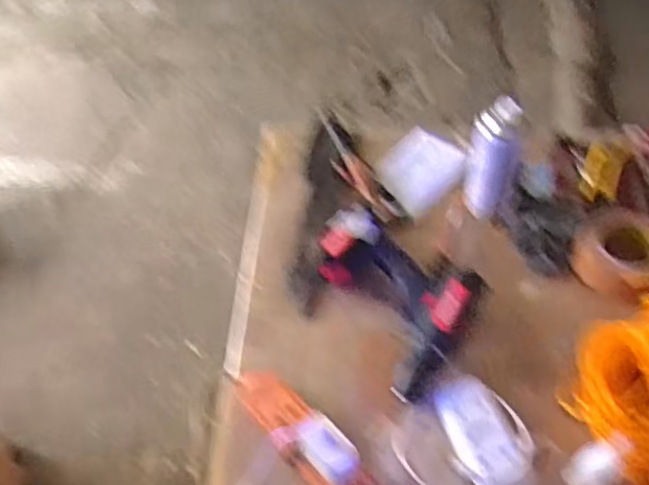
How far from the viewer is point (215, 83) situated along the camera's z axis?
7.572 ft

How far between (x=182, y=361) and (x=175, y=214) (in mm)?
501

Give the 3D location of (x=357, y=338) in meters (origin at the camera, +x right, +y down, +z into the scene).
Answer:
(0.041, 0.118, 0.824)

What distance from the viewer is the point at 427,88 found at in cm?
242.2

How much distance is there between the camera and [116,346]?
5.563ft

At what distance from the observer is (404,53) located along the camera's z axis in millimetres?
2349

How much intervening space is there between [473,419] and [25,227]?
1.672 metres

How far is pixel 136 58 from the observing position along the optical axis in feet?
8.284

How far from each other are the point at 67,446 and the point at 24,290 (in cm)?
51.2

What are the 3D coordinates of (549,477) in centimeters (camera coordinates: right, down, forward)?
(23.9, 25.0, 71.0)

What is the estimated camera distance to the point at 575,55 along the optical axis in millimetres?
2462

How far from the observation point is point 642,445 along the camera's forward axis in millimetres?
672

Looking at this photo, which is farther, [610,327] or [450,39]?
[450,39]

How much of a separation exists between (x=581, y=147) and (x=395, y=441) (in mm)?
553

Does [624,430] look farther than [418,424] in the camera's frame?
No

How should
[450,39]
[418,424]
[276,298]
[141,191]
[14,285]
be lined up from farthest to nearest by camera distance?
1. [450,39]
2. [141,191]
3. [14,285]
4. [276,298]
5. [418,424]

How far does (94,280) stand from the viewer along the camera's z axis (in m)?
1.840

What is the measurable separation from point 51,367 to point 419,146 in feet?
3.645

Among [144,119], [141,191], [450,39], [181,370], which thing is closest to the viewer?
[181,370]

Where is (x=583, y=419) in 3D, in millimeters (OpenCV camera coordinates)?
(280, 192, 720)

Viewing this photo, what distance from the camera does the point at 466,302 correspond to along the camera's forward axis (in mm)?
817

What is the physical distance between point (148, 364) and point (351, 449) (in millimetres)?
1110

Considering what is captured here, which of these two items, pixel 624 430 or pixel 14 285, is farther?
pixel 14 285
